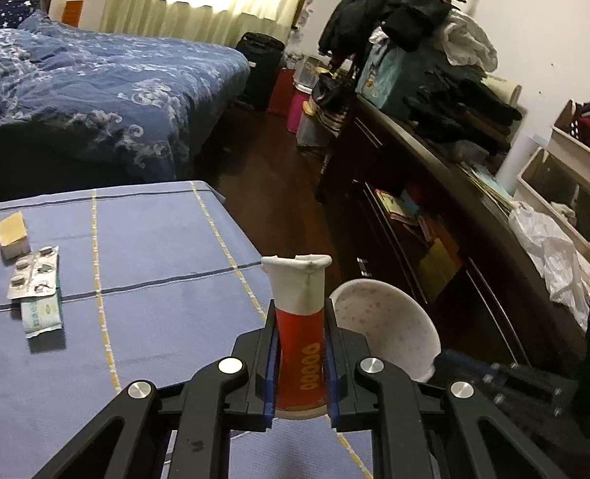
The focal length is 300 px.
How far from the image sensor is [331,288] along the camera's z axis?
3.731ft

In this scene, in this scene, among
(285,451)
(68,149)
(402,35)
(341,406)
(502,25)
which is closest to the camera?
(341,406)

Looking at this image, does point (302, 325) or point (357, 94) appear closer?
point (302, 325)

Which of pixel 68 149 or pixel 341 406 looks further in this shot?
pixel 68 149

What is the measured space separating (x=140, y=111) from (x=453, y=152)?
80.8cm

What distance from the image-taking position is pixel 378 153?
40.74 inches

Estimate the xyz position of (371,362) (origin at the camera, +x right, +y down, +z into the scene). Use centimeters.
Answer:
(2.1, 3.5, 7.7)

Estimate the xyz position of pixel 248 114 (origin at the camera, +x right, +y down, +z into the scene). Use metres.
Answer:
(-0.435, -1.154, 2.566)

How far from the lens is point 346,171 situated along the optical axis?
1.318 meters

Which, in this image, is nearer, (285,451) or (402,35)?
(285,451)

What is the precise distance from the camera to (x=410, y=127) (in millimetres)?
948

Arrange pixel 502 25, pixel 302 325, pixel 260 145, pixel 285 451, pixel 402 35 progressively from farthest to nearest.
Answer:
1. pixel 260 145
2. pixel 502 25
3. pixel 402 35
4. pixel 285 451
5. pixel 302 325

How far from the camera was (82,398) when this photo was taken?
162mm

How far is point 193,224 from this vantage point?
0.374 meters

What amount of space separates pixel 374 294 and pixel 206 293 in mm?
360

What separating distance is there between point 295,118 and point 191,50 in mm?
1326

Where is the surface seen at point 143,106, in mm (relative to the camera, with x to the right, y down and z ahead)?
(-305, -263, 494)

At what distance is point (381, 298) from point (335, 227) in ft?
2.599

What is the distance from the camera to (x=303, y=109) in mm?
2275

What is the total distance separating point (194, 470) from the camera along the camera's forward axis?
0.041m

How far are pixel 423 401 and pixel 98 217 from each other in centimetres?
38.4

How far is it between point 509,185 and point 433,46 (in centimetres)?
58.5

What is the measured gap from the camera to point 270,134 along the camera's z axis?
2.308 meters
